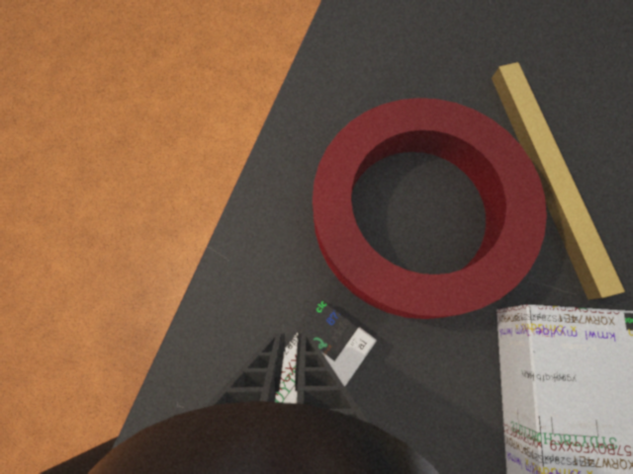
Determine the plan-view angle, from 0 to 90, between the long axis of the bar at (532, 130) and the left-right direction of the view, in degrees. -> 76°
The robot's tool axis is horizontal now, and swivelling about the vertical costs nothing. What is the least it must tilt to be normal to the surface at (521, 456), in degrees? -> 0°
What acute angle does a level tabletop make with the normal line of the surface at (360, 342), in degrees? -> 90°
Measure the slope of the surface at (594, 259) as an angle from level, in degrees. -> 0°
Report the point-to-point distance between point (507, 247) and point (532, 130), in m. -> 0.08 m
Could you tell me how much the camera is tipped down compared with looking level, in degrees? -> 75°
